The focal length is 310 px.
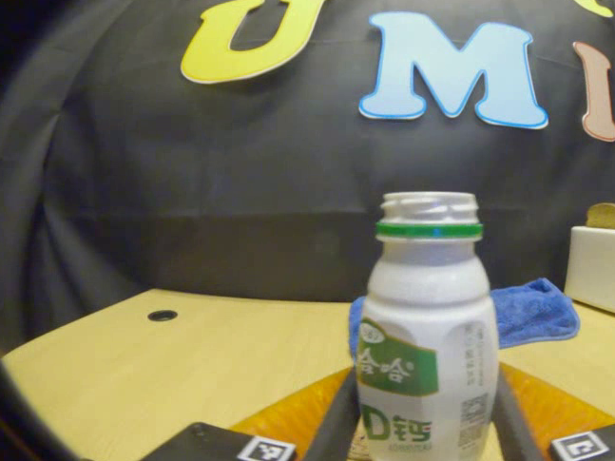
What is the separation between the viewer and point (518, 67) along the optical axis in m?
0.438

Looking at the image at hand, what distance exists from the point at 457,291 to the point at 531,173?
549 millimetres

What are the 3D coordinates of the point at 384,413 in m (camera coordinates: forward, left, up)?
(0.096, -0.023, -0.081)

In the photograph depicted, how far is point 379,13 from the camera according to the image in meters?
0.490

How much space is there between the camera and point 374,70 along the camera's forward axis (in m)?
0.499

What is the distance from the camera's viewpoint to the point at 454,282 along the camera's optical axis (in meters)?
0.087

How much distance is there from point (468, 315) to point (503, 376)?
0.056 m

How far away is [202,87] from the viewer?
0.565m

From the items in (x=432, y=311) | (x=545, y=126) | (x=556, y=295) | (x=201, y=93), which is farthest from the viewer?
(x=201, y=93)

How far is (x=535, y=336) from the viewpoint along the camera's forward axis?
29.8cm

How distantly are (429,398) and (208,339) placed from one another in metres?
0.407

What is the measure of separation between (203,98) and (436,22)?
1.714 ft

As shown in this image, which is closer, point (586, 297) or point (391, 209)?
point (391, 209)

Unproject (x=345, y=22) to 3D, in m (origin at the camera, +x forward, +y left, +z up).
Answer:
(0.505, -0.029, 0.497)

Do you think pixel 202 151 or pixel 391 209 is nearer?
pixel 391 209

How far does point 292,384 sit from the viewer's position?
29.5 centimetres

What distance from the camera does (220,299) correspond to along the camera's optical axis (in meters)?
0.621

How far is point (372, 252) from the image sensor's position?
53.0 cm

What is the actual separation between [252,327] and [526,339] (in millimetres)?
412

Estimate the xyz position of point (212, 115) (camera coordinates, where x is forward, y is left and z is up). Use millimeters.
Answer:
(562, 212, 254)

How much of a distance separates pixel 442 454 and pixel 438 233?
108mm

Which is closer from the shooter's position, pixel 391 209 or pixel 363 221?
pixel 391 209

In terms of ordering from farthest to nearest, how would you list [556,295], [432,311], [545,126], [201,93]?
[201,93]
[545,126]
[556,295]
[432,311]
